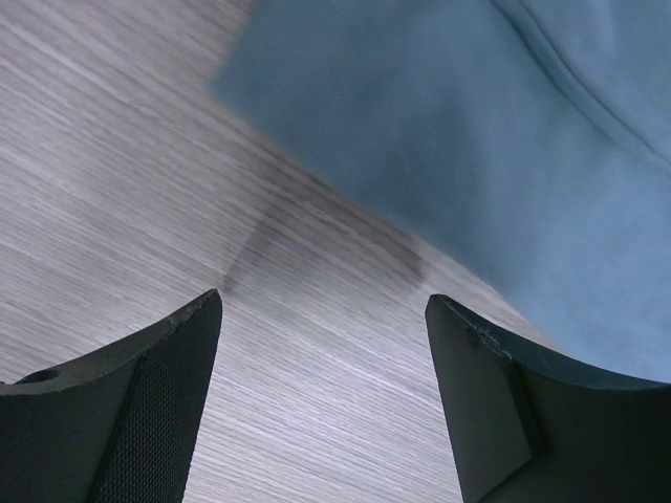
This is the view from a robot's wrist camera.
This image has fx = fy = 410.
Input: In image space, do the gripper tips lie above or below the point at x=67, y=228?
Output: below
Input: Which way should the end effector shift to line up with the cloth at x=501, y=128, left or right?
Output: right
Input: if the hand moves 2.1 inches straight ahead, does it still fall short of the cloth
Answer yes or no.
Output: no
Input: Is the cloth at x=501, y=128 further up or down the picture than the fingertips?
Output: up
